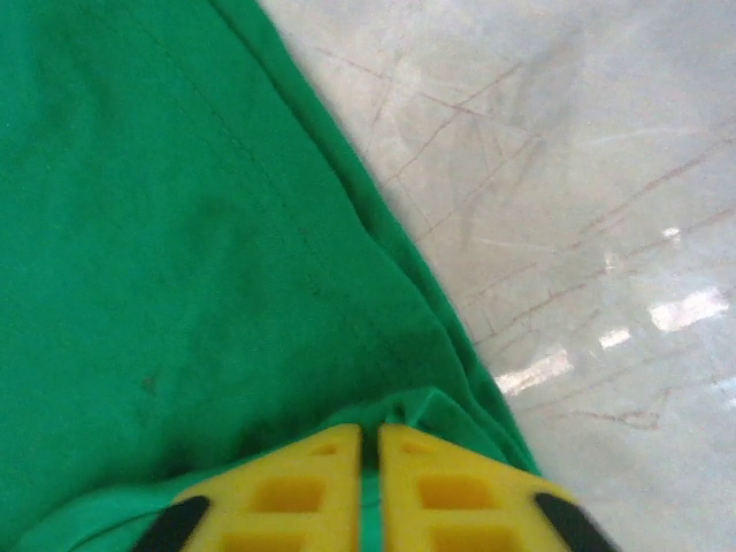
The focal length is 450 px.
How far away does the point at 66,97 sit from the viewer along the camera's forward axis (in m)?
0.097

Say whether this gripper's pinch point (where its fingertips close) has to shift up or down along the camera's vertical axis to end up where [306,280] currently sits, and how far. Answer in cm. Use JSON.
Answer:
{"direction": "up", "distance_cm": 3.5}

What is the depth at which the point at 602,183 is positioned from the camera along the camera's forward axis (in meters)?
0.084

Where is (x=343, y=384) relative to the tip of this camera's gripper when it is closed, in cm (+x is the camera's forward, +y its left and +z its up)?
(1.2, 0.6, 1.0)

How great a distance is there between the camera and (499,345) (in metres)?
0.102

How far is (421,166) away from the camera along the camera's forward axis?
0.300ft

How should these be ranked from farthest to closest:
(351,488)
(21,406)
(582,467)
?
1. (21,406)
2. (582,467)
3. (351,488)

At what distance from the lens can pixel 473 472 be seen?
7.0 cm

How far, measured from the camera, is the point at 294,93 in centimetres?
8.9

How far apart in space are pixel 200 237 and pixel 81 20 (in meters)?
0.049

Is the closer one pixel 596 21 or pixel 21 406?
pixel 596 21

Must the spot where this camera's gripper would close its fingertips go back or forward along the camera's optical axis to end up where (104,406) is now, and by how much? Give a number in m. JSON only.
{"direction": "forward", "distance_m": 0.034}

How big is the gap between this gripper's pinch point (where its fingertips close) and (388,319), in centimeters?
2.7

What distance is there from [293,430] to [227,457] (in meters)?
0.023

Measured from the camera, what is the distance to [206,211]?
9.9 centimetres

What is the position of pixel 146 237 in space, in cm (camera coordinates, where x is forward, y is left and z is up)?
(10.5, 5.0, 0.9)

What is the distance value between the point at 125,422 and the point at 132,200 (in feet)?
0.213

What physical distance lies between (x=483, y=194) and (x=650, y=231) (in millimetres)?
32

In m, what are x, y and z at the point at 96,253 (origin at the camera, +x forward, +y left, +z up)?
(0.109, 0.065, 0.006)

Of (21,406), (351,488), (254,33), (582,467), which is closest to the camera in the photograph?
(351,488)

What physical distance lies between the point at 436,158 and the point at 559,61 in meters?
0.027

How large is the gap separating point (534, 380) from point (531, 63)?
0.066 metres

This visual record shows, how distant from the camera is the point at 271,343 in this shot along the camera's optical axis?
10.7 centimetres

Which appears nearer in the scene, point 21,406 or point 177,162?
point 177,162

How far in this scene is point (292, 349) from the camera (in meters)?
0.106

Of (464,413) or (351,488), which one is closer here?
(351,488)

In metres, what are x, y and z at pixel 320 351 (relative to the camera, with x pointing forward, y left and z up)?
(0.104, 0.010, -0.017)
